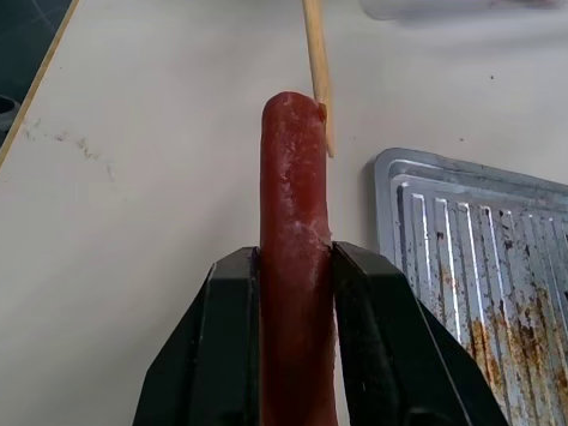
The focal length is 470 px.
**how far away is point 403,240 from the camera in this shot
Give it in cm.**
22.2

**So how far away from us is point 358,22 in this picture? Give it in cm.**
30.4

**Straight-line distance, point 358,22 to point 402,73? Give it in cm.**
4.8

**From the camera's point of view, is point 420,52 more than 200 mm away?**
Yes.

